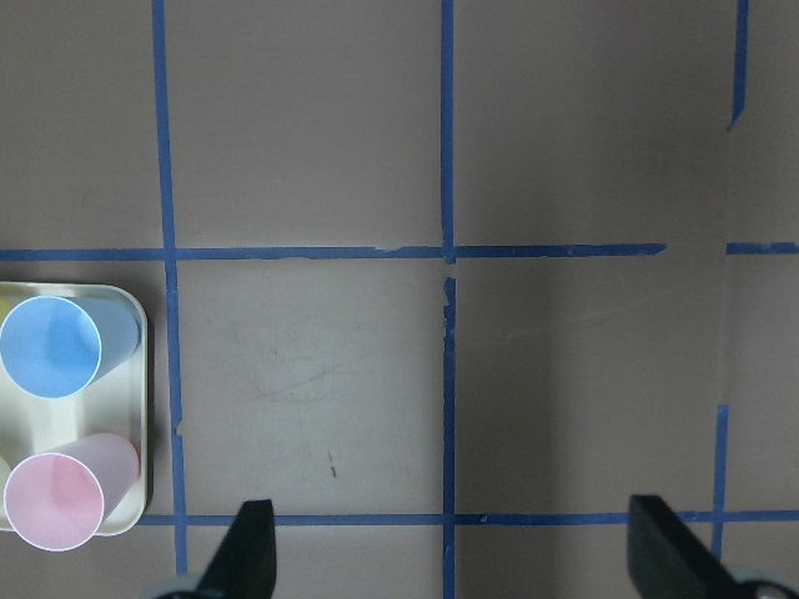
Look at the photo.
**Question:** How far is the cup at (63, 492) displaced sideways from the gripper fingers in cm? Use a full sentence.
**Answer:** Measured left/right from the fingertips, the cup at (63, 492) sits 29.7 centimeters to the left.

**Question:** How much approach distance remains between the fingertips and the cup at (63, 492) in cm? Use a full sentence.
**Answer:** Measured along the approach axis, the fingertips are short of the cup at (63, 492) by 30.2 centimeters.

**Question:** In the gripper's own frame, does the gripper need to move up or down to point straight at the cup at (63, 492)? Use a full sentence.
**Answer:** To aim directly at the cup at (63, 492), the end effector must shift, in its own frame, down.

